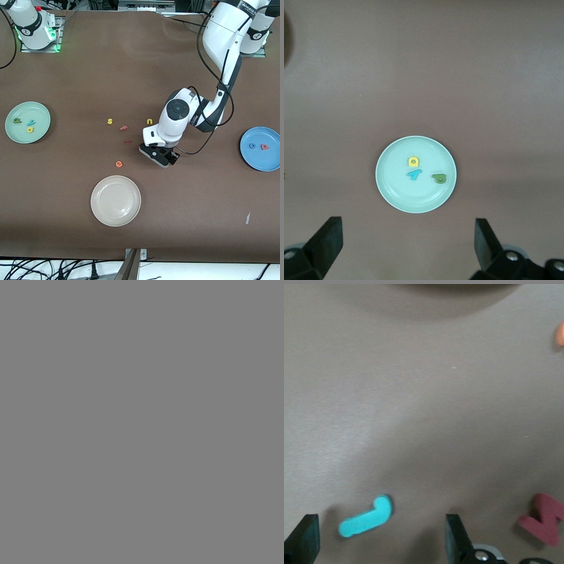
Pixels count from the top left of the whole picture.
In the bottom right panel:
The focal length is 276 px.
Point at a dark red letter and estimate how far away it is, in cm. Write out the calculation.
Location: (545, 518)
Edge pixels: (535, 536), (558, 501)
Span in the image = sqrt((558 - 535)^2 + (536 - 501)^2) = 42 px
Actual span: about 2.5 cm
Distance from the camera = focal length * actual span / span in the image = 276 * 2.5 / 42 = 16.4 cm
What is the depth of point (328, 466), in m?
0.172
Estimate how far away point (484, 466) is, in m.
0.171
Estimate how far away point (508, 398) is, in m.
0.175
